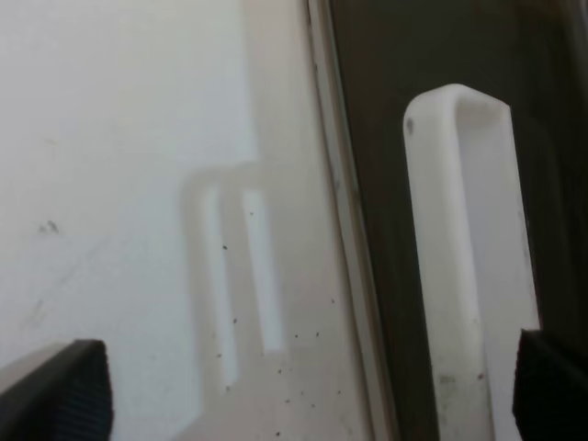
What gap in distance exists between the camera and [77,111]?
132 millimetres

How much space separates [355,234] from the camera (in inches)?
7.62

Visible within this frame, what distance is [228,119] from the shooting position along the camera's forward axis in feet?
0.54

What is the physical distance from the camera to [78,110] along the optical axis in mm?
132

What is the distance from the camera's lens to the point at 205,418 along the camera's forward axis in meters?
0.14

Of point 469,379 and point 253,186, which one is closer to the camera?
point 469,379

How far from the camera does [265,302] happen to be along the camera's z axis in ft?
0.53

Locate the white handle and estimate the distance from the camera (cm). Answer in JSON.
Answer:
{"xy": [463, 239], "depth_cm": 12.2}

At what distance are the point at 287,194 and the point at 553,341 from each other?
0.09 meters

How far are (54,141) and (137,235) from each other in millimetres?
29

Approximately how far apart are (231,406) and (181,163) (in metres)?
0.07

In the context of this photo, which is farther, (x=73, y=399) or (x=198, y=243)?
(x=198, y=243)

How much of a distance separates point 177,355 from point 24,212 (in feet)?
0.16

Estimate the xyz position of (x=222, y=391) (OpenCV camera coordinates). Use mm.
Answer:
(-18, 44, 146)

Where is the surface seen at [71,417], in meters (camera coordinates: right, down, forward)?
(-0.040, 0.035, 0.101)

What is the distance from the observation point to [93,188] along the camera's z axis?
131 mm

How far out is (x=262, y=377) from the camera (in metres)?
0.16
